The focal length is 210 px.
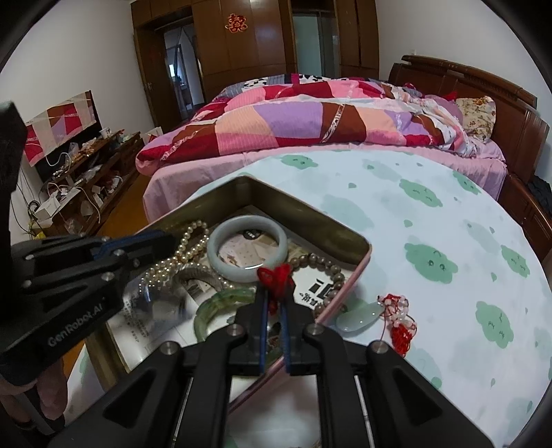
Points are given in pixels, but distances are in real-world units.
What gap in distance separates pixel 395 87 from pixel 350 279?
1738 mm

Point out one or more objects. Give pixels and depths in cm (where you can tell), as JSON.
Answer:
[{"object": "low cabinet", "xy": [79, 179]}, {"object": "red cord", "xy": [276, 276]}, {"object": "brown bead bracelet", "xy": [326, 271]}, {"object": "dark green bangle", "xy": [221, 302]}, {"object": "open metal tin", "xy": [311, 210], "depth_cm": 17.2}, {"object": "pale jade pendant", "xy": [359, 315], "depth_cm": 14.6}]

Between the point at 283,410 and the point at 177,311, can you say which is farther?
the point at 177,311

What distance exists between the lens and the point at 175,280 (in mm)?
169

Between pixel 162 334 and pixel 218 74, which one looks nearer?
pixel 162 334

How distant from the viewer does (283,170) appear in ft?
0.96

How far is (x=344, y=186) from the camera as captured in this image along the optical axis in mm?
262

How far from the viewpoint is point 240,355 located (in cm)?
6.8

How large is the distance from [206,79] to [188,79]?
67.18 inches

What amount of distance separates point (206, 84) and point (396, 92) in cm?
259.7

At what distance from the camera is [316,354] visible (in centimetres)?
6.9

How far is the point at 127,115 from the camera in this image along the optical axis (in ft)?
6.34

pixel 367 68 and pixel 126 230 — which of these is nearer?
pixel 126 230

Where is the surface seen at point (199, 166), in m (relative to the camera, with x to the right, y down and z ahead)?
(-0.250, -0.245, 0.692)

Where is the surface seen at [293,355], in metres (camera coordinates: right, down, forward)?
(0.009, 0.045, 0.069)

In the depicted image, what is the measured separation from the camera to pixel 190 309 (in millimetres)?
155

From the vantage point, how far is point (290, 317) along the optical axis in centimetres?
8.9

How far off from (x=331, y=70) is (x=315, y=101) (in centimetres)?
270.6
